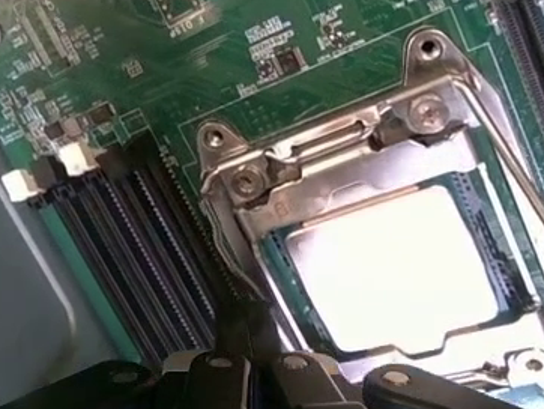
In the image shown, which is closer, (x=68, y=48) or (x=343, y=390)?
(x=343, y=390)

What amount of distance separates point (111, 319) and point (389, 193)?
0.096 m

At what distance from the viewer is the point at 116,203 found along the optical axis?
163 millimetres

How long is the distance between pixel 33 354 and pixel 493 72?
0.448 feet

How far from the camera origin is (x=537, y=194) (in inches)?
5.55

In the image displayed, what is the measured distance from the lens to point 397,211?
5.72 inches

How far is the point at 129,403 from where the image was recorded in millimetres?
99

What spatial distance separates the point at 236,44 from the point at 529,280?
0.090 metres

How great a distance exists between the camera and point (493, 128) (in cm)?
13.1

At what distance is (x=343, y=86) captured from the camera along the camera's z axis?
0.142 metres

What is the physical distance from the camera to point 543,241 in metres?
0.147

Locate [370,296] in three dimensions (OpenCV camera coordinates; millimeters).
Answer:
(24, 23, 156)

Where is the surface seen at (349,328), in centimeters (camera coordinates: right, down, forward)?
(2.0, 3.2, 16.1)

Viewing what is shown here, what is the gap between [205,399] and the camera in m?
0.097

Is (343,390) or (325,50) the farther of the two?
(325,50)

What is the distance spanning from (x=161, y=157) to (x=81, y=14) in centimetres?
4.3

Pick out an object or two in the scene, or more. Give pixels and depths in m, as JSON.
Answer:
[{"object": "thin locking lever", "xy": [535, 193], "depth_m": 0.141}, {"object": "cpu cover", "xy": [343, 170], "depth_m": 0.144}]
